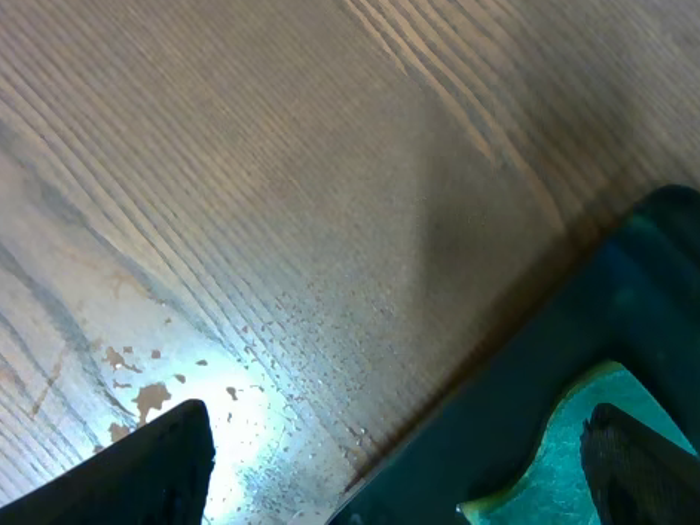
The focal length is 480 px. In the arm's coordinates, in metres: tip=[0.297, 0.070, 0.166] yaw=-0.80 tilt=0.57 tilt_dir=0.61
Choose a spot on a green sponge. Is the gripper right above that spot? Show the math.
Green sponge: at (546, 500)
Going straight down, the gripper lands at: (364, 351)
Offset right in the image ≈ 0.092 m
Offset up in the image ≈ -0.073 m
Image right, in the arm's axes = (cos(yaw), sin(yaw)) = (cos(-0.80), sin(-0.80)) = (0.697, -0.717)
Image up, in the arm's axes = (-sin(yaw), cos(yaw)) = (0.717, 0.697)
Move = offset right · image right + offset up · image up = 0.092 · (0.697, -0.717) + (-0.073) · (0.717, 0.697) = (0.012, -0.117) m
New position = tip + move = (0.297, 0.070) + (0.012, -0.117) = (0.309, -0.047) m
Length of the move = √(0.012² + (-0.117)²) = 0.118 m
Lined up (within 0.02 m)? 0.118 ≥ 0.02, so no
